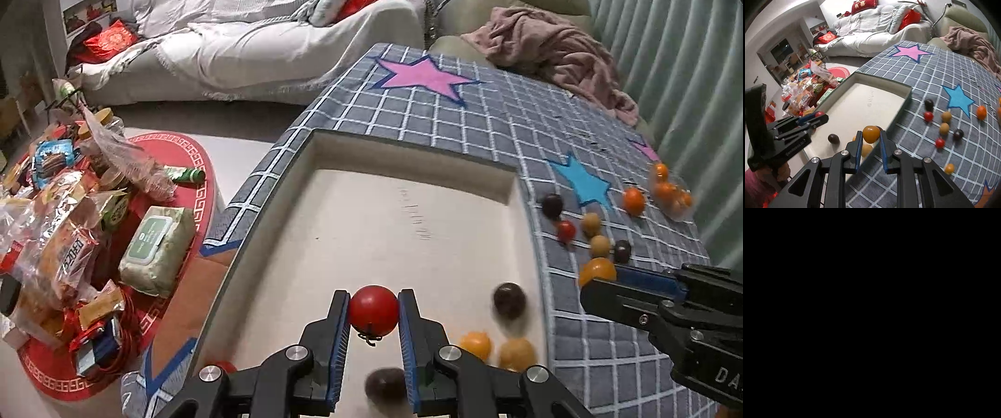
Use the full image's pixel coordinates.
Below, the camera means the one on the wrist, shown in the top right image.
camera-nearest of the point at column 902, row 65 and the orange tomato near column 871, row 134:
orange tomato near column 871, row 134
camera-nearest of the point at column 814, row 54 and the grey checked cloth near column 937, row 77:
grey checked cloth near column 937, row 77
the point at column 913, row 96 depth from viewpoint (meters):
0.247
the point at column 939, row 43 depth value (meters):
0.536
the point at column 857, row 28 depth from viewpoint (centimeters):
150.6
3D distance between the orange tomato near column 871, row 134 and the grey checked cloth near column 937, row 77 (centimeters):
30.4
